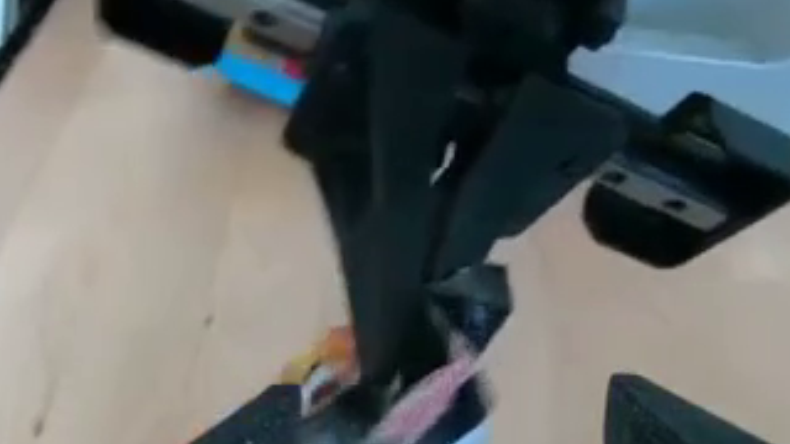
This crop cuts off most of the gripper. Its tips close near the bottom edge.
The red-orange packet located at column 450, row 334 lies ahead of the gripper tips, along the gripper axis, by 2 inches.
